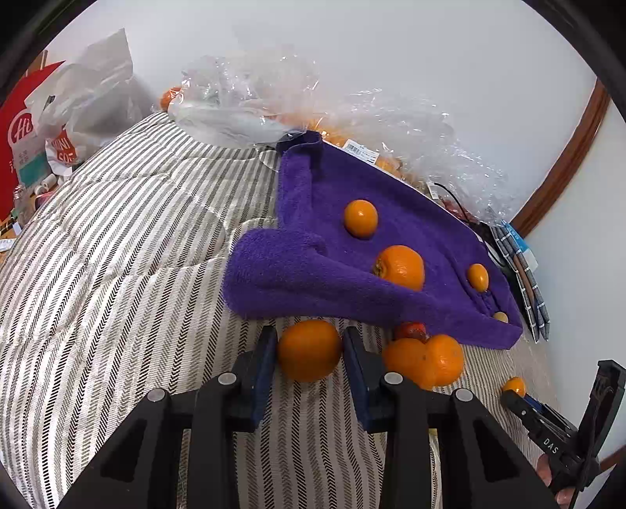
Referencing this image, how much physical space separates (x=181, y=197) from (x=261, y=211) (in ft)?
0.23

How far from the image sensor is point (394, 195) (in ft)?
1.01

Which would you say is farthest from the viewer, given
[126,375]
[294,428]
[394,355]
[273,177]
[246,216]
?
[273,177]

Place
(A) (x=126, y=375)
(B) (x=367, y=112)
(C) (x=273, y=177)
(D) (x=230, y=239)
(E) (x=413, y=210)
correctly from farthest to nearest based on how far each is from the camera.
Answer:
(B) (x=367, y=112), (E) (x=413, y=210), (C) (x=273, y=177), (D) (x=230, y=239), (A) (x=126, y=375)

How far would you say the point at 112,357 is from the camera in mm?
81

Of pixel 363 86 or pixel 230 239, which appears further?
pixel 363 86

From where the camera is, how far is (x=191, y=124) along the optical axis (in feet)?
0.45

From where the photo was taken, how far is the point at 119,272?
0.359ft

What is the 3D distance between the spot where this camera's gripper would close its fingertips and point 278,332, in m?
0.02

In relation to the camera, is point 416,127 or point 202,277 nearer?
point 202,277

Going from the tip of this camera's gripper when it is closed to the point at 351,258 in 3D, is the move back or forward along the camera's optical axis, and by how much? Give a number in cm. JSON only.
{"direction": "forward", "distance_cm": 6.6}

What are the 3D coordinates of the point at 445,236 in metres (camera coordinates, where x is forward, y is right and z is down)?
(0.335, 0.215, -0.056)

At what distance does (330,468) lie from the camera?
0.300 ft

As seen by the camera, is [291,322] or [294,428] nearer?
[294,428]

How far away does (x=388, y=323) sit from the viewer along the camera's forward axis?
163 millimetres

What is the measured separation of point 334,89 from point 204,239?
1.226ft

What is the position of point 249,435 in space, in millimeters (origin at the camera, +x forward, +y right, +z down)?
(91, -28, 77)

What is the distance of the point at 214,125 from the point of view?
153 millimetres

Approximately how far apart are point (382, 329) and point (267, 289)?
0.302ft

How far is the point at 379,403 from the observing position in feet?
0.23

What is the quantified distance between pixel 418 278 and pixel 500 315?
19.3cm

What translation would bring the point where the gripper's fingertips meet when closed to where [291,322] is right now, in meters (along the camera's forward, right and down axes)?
(0.011, -0.011, -0.004)

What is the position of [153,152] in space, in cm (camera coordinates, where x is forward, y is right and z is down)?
(18.5, -15.9, -12.1)

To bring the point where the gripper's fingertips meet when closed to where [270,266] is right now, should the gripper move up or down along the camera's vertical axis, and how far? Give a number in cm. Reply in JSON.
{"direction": "up", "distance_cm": 3.7}

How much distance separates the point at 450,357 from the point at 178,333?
0.566 ft

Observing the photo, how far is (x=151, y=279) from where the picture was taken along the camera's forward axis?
0.382 feet

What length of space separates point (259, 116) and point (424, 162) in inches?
13.50
